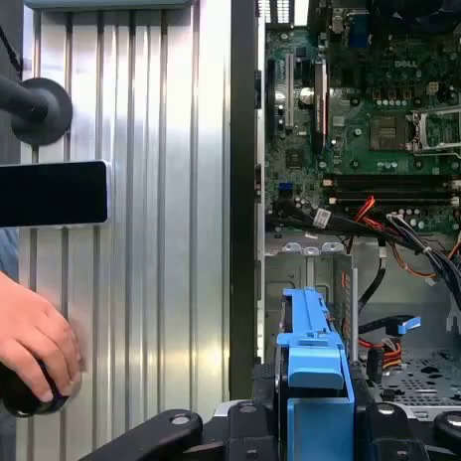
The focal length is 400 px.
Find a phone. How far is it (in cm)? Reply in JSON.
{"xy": [60, 195], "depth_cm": 47.5}
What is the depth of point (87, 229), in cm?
48.2
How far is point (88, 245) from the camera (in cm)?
48.1
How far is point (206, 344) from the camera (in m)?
0.475
